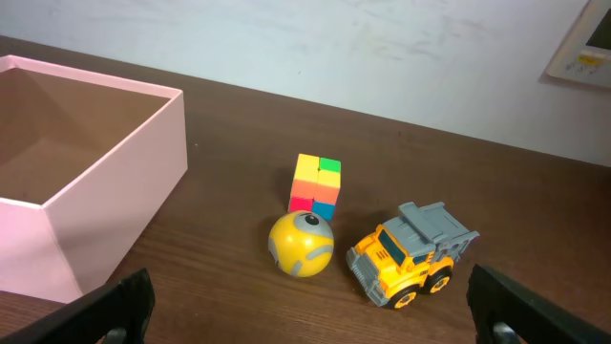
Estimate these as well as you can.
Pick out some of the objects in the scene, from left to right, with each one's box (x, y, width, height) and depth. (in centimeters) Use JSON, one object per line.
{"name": "pink box", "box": [0, 55, 187, 248], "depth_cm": 36.0}
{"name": "yellow ball", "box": [268, 211, 66, 66], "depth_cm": 25.1}
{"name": "colorful puzzle cube", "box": [288, 154, 53, 67], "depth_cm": 32.0}
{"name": "yellow toy dump truck", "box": [347, 203, 132, 106], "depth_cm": 24.6}
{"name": "white wall control panel", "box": [546, 0, 65, 88], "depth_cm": 51.1}

